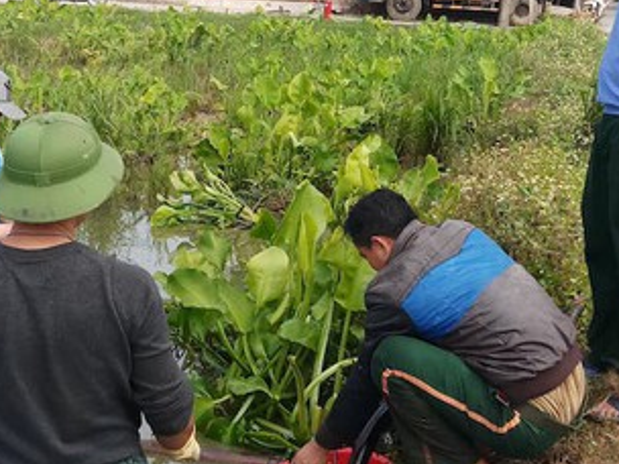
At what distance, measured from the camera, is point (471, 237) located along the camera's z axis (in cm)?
338

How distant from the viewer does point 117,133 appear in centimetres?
814

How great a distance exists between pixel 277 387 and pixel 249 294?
36 cm

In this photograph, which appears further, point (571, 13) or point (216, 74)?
point (571, 13)

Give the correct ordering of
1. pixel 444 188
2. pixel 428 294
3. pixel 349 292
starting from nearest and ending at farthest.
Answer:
pixel 428 294 → pixel 349 292 → pixel 444 188

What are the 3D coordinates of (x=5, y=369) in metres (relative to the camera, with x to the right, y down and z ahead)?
(-0.55, 0.25, 2.13)

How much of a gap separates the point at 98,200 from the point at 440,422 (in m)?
1.48

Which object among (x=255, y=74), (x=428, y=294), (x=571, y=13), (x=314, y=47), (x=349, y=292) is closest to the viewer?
(x=428, y=294)

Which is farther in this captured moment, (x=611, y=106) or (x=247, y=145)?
(x=247, y=145)

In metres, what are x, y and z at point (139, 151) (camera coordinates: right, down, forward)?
(-1.18, -0.56, 8.14)

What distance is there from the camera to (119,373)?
217 cm

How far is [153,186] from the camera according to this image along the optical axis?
25.2 ft

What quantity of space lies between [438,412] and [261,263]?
3.60 ft

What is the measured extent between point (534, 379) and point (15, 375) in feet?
5.20

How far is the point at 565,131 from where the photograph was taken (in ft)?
24.6

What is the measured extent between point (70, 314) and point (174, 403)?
294 millimetres

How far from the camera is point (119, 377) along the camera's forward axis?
7.16ft

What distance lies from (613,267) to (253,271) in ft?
4.03

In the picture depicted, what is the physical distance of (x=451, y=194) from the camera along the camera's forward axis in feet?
17.0

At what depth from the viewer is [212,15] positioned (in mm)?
18641

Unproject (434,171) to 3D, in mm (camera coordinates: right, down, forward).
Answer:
(569, -274, 5369)

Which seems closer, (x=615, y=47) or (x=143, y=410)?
(x=143, y=410)

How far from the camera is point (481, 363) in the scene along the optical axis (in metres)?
3.25
